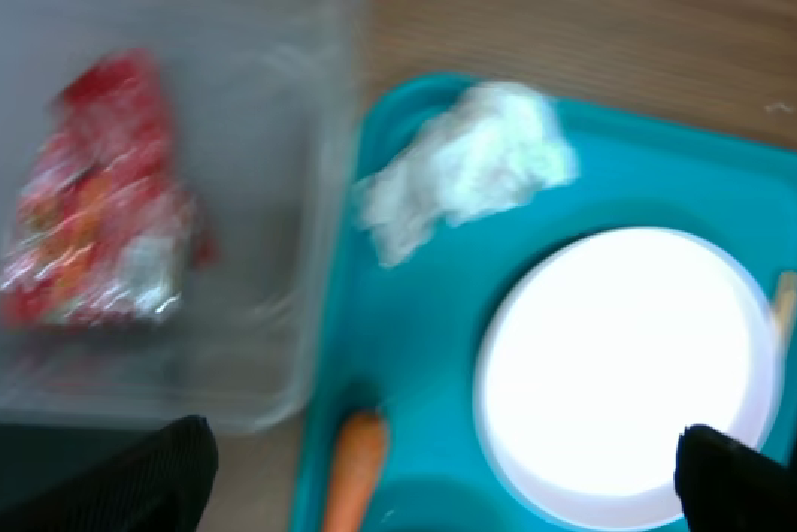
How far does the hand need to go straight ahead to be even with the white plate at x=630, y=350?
17.7 cm more.
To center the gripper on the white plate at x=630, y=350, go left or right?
Easy: right.
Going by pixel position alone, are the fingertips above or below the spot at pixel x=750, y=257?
In the shot, the fingertips are below the spot at pixel x=750, y=257.
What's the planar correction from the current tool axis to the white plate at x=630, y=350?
It's 11.4 cm right and 10.5 cm down in the gripper's frame.
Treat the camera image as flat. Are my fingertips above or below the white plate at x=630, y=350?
The fingertips appear below the white plate at x=630, y=350 in the camera image.
